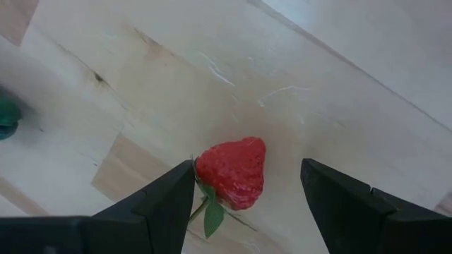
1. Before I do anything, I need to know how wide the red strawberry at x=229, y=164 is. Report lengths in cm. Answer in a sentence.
The true width of the red strawberry at x=229, y=164 is 2.9 centimeters.
